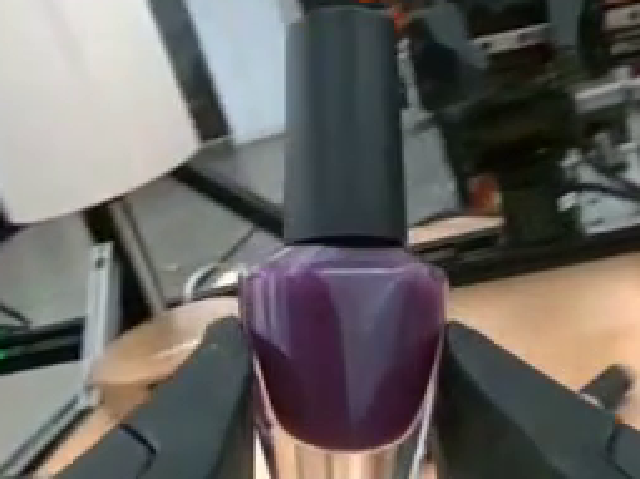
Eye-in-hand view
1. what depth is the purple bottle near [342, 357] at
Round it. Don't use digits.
Nine centimetres.
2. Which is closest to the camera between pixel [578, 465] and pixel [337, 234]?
Pixel [578, 465].
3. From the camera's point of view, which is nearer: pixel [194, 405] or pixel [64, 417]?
Pixel [194, 405].
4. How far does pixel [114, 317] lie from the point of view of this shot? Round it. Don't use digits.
Seventy-one centimetres.
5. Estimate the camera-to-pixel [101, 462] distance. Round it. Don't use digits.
Seven centimetres.
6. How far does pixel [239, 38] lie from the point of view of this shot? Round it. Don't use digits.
Five hundred sixteen centimetres.
